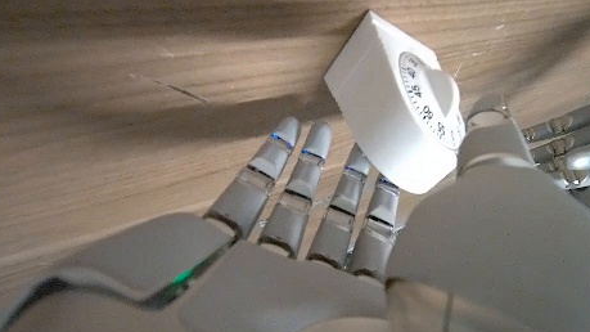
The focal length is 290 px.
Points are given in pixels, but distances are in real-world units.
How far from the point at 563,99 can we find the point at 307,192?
21.97 inches

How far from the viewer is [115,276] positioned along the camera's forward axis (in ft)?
0.219

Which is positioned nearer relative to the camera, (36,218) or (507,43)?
(36,218)

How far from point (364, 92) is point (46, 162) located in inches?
6.61

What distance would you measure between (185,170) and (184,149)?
22 mm

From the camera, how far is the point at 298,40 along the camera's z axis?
0.544 feet

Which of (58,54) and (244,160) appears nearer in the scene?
(58,54)

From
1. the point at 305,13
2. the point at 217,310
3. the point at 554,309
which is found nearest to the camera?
the point at 554,309

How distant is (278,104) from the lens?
0.199 meters

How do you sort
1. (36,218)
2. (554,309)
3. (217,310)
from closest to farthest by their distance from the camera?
(554,309) < (217,310) < (36,218)

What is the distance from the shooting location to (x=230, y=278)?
0.069m

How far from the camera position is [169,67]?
153 millimetres

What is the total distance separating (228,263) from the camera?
74mm

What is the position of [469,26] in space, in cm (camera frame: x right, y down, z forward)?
(13.1, -9.6, 20.5)

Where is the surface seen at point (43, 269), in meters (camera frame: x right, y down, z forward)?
(-0.190, 0.076, 0.250)

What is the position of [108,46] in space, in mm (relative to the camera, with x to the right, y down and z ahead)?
(-74, -44, 138)

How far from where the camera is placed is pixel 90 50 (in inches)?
5.41

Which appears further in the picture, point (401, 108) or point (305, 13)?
point (305, 13)

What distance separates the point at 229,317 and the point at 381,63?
0.124 metres

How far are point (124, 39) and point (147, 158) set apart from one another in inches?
3.00

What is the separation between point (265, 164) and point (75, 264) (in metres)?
0.074

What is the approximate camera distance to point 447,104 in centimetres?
13.4

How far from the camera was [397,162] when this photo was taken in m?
0.137
